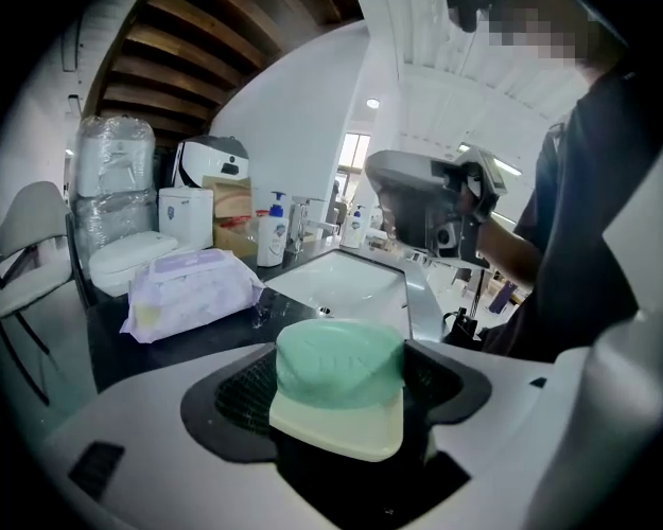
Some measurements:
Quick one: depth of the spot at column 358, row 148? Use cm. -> 332.3
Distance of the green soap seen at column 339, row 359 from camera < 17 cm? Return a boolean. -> true
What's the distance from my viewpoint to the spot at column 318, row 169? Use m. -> 1.094
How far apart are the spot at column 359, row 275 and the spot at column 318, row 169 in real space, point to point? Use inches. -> 38.3
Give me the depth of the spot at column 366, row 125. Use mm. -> 3076
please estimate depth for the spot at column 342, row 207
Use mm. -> 2431
